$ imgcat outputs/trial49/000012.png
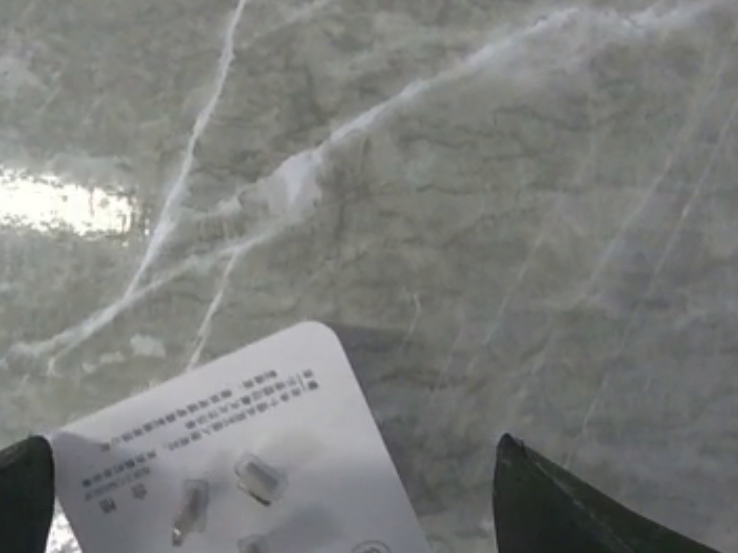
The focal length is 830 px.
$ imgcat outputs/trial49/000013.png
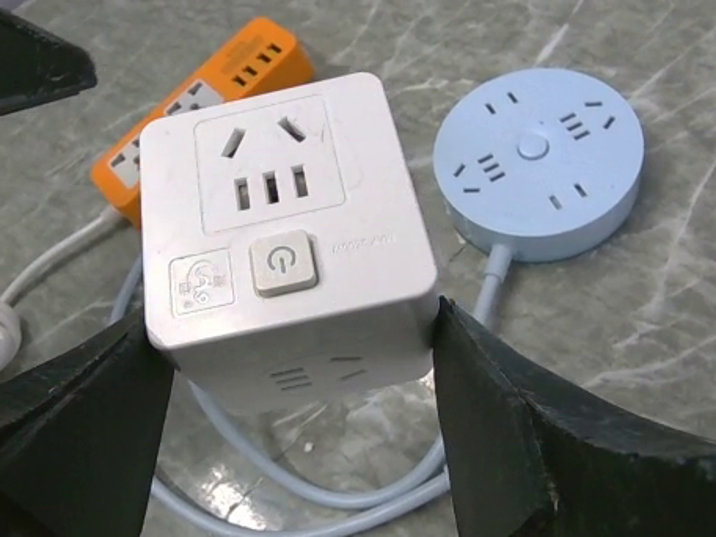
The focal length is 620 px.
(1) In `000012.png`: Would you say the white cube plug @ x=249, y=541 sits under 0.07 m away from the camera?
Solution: no
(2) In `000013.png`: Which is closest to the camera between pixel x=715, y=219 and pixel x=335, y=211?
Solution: That would be pixel x=335, y=211.
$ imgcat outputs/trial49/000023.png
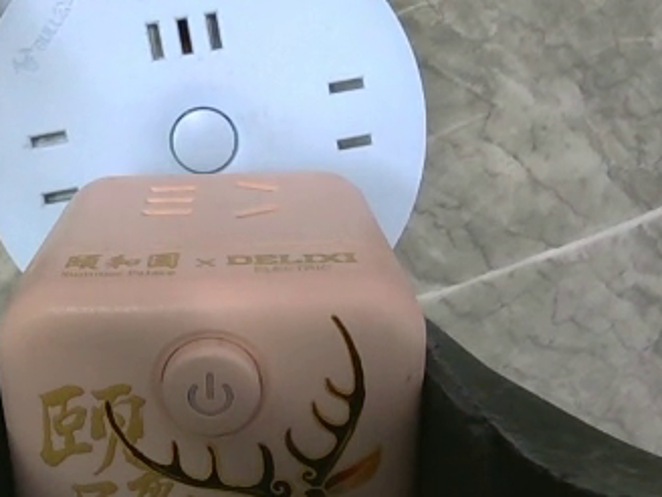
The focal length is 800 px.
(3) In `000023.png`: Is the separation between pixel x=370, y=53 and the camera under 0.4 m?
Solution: yes
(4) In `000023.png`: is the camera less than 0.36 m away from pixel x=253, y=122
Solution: yes
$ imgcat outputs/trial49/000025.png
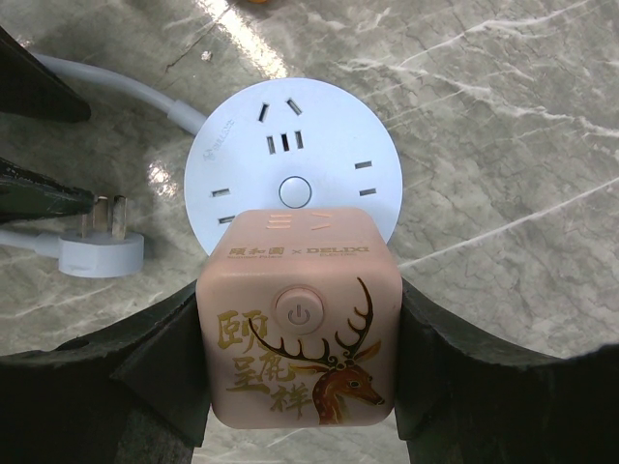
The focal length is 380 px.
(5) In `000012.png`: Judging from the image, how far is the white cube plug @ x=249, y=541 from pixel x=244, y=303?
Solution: ~0.074 m
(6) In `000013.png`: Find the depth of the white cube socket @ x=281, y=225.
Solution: The depth is 0.127 m.
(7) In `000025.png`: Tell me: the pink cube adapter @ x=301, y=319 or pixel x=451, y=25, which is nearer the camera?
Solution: The pink cube adapter @ x=301, y=319 is nearer.
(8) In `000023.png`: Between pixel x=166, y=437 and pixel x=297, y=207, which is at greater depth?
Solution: Pixel x=297, y=207 is farther.
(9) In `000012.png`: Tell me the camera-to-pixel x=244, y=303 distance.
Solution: That's 0.207 m.
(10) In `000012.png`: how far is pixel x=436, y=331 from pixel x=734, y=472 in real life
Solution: They're about 0.087 m apart.
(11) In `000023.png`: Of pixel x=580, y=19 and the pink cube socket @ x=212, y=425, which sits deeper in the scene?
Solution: Farther: pixel x=580, y=19
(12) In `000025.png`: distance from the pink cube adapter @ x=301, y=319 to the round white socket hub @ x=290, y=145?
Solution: Approximately 0.092 m.
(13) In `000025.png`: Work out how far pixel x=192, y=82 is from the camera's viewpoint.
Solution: Somewhere near 0.188 m.
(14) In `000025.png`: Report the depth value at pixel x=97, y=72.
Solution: About 0.184 m.
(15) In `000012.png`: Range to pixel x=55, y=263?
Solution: Pixel x=55, y=263 sits about 0.202 m away.
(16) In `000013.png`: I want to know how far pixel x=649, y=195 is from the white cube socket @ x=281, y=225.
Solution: Approximately 0.249 m.
